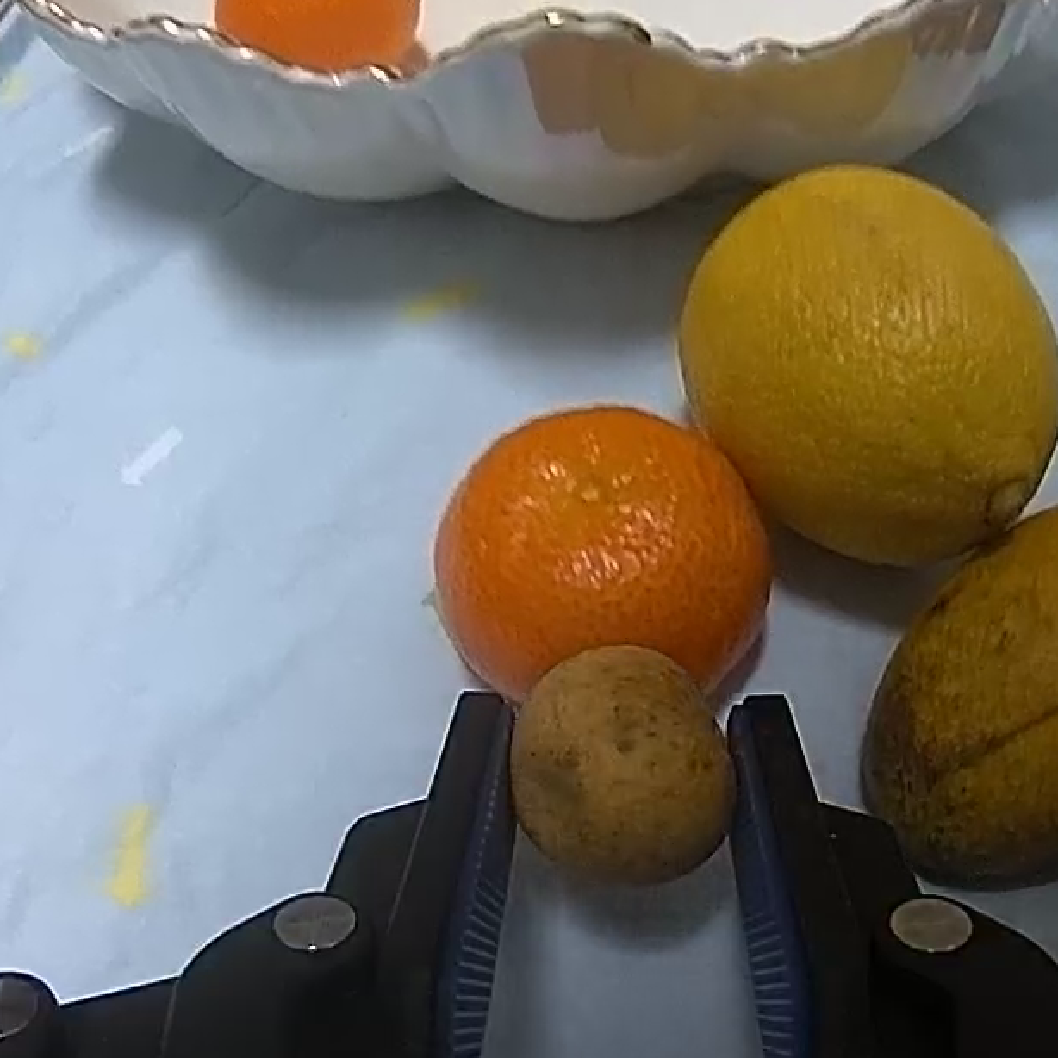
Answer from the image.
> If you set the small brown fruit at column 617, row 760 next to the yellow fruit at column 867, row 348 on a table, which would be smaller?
the small brown fruit
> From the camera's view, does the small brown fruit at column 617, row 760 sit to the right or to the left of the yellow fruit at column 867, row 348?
left
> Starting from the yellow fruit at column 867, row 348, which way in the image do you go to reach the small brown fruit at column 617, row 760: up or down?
down
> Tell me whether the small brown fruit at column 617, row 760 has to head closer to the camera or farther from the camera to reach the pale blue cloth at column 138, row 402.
farther
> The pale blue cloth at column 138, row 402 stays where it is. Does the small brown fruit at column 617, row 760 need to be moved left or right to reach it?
left
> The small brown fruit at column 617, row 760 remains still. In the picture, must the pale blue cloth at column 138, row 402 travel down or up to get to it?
down
